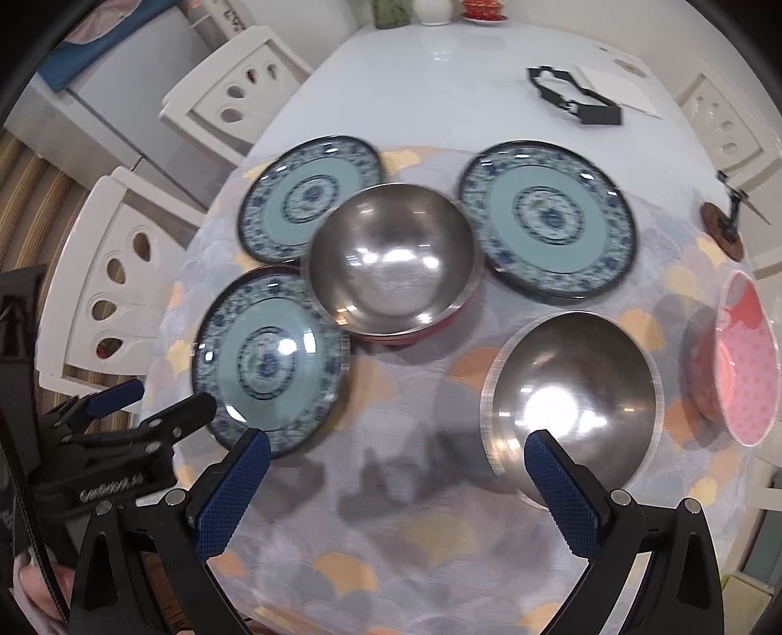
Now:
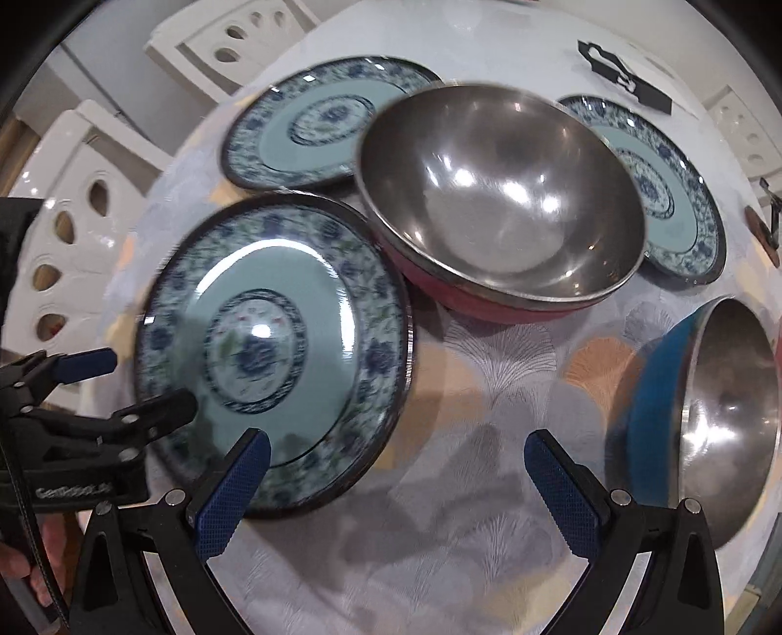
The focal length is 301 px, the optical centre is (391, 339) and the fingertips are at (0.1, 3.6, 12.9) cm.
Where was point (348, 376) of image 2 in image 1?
[317, 376]
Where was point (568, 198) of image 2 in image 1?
[445, 252]
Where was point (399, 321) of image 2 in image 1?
[344, 344]
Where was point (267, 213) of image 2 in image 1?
[271, 278]
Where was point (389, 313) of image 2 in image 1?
[339, 340]
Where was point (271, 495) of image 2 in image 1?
[277, 445]
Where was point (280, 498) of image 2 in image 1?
[281, 446]
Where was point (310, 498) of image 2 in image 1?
[295, 446]
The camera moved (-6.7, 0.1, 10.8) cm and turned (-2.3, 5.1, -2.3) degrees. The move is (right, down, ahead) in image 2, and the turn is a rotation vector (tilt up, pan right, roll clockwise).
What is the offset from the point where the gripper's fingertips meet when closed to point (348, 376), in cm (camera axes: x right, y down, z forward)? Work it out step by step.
In image 1: (317, 376)
Lens distortion: small
Without the rotation = (317, 376) rotated by (2.3, -5.1, 2.3) degrees = (287, 361)
Parallax in x = 287 - 348 = -61 px
Pixels from centre = 287 - 391 = -104 px
Depth = (focal length × move right - pixels from centre × move ahead) / parallax = (301 × (-6.7) - (-104) × 10.8) / (-61) = (-2016.7 - (-1123.2)) / (-61) = -893.5 / (-61) = 14.6 cm
Right of the camera = (x - centre x) × depth / focal length = (348 - 391) × 14.6 / 301 = -2.1 cm
Down from the camera = (y - centre y) × depth / focal length = (376 - 339) × 14.6 / 301 = 1.8 cm
Offset = (right, down, depth) - fingertips = (-2.1, 1.8, 14.6) - (0.1, 3.6, 12.9) = (-2.2, -1.8, 1.7) cm
Would closing now pinch that exact spot? no
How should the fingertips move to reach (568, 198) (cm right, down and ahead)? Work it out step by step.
In image 1: (445, 252)
Lens distortion: too large to triangulate
Depth ≈ 14.8 cm
Right of the camera ≈ 11.0 cm
Down from the camera ≈ -8.8 cm
Offset = (right, down, depth) - fingertips = (11.0, -8.8, 14.8) - (0.1, 3.6, 12.9) = (10.9, -12.4, 1.9) cm
Would closing now pinch that exact spot? no
